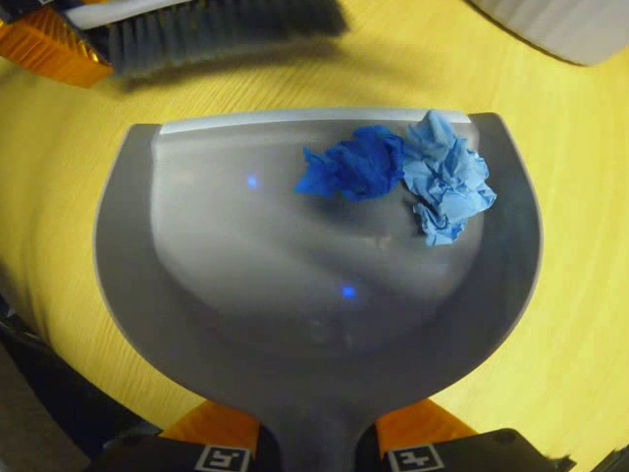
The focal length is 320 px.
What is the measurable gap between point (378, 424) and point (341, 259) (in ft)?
0.315

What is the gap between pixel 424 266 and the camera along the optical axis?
16.0cm

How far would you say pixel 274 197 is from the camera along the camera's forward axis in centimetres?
16.8

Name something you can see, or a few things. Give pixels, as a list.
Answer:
- yellow desk [615, 244]

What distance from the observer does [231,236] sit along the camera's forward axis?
16.6 cm

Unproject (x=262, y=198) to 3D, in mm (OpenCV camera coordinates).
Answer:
(-27, -23, 168)

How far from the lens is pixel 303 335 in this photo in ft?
0.506

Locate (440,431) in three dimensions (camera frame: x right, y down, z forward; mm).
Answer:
(39, 66, 75)

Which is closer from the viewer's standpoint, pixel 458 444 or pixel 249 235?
pixel 458 444

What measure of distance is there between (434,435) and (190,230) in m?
0.154

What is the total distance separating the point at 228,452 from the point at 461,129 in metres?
0.192

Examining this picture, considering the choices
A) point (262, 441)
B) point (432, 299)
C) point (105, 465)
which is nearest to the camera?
point (105, 465)

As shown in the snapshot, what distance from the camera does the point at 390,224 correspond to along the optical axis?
0.540ft

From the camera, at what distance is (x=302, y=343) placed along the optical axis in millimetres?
153

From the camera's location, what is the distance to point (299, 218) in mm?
167

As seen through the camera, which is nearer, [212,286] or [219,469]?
[219,469]

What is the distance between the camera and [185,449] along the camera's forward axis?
6.2 centimetres

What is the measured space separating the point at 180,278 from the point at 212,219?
0.130 feet
